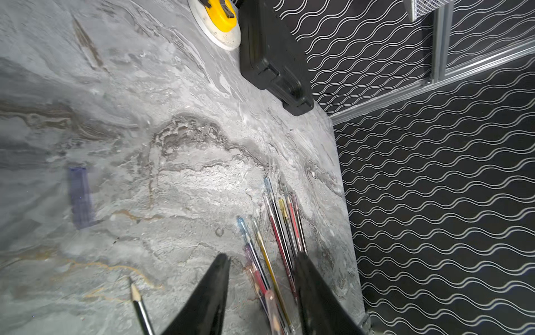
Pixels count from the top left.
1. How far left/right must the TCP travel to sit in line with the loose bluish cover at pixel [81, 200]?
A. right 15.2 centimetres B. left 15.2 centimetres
B
